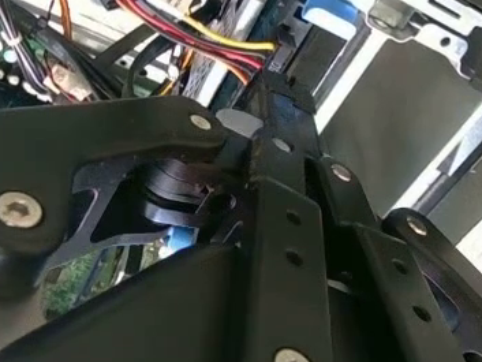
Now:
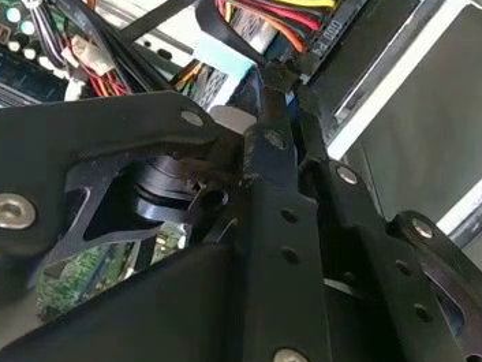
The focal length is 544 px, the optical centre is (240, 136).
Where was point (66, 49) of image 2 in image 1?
[47, 78]
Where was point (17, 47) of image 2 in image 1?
[1, 74]
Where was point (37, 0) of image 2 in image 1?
[18, 38]
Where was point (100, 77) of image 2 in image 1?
[80, 101]
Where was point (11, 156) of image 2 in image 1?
on the gripper
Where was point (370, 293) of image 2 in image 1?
on the gripper
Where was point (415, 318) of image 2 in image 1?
on the gripper
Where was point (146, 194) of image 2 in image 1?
moved
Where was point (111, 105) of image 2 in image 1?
on the gripper
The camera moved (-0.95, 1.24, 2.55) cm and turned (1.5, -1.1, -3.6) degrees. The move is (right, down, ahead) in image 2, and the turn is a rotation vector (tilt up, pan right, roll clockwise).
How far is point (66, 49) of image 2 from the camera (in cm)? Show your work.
Match in image 1: (47, 78)
Lens distortion: small
With the camera's turn undone = (47, 78) rotated by (-1.5, 1.1, 3.6) degrees = (63, 81)
Shift in y = 81 - 49 = 32 px
Pixels from centre = 81 - 136 = -55 px
Depth = (focal length * move down - pixels from centre * move ahead) / shift = (544 * 1.24 - (-55) * 2.55) / 32 = (674.56 - (-140.25)) / 32 = 814.81 / 32 = 25.5 cm
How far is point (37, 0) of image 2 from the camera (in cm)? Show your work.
Match in image 1: (18, 38)
Lens distortion: small
With the camera's turn undone = (18, 38) rotated by (-1.5, 1.1, 3.6) degrees = (37, 40)
Shift in y = 40 - 0 = 40 px
Pixels from centre = 40 - 136 = -96 px
Depth = (focal length * move down - pixels from centre * move ahead) / shift = (544 * 1.24 - (-96) * 2.55) / 40 = (674.56 - (-244.8)) / 40 = 919.36 / 40 = 23.0 cm
